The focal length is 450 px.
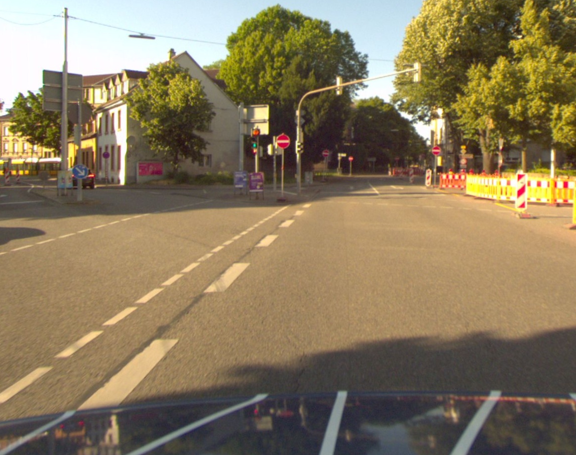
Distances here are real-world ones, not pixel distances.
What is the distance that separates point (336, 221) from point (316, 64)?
137ft

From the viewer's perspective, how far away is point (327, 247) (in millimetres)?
8957

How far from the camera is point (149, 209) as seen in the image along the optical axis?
18184mm

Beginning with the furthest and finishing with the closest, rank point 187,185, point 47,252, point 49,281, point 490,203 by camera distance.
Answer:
point 187,185 > point 490,203 > point 47,252 > point 49,281

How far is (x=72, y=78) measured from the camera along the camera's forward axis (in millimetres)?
23454

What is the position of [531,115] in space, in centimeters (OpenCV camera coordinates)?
(1417, -640, 2406)

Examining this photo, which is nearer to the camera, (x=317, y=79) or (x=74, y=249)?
(x=74, y=249)

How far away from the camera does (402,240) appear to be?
9589mm

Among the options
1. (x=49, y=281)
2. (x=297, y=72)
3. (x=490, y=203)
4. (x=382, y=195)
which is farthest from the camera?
(x=297, y=72)

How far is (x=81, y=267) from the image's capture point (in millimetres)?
8265

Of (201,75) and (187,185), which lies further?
(201,75)

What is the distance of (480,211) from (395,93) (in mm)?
34342

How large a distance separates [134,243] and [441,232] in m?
6.91

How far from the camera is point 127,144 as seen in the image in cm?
3879

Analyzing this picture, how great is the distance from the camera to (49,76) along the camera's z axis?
2279 centimetres

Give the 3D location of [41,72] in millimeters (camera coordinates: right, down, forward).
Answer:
(-11644, -7509, 22507)

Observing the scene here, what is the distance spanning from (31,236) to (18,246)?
1.57 metres

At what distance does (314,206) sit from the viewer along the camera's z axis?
60.0 feet

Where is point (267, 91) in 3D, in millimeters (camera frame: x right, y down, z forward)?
(-1878, -14032, 45845)

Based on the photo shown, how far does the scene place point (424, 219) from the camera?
13041 mm

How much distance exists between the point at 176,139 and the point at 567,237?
31936mm

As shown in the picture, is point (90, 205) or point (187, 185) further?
point (187, 185)

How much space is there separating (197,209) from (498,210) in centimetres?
1121
